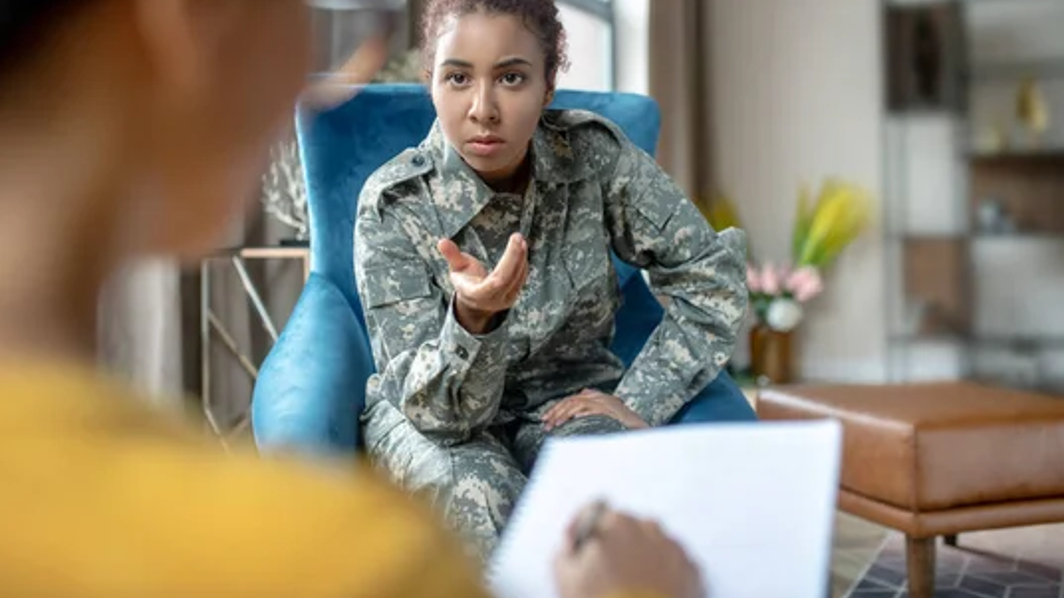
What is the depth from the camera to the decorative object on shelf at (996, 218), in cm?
425.8
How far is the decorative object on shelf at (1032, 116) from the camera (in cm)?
423.0
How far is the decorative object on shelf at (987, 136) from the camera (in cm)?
427.0
